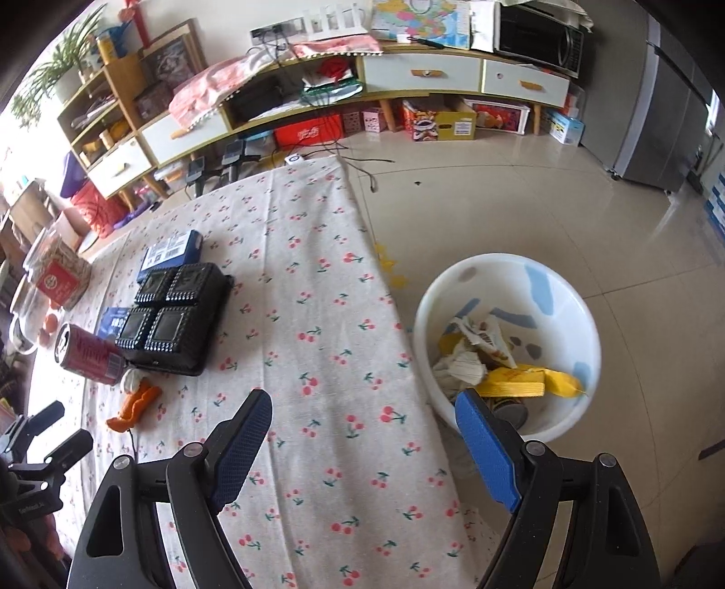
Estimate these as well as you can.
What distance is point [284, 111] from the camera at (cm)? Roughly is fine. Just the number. 81
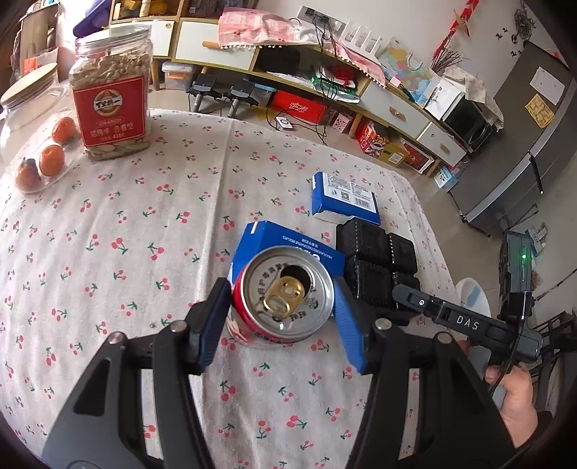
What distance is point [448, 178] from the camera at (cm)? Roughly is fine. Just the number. 131
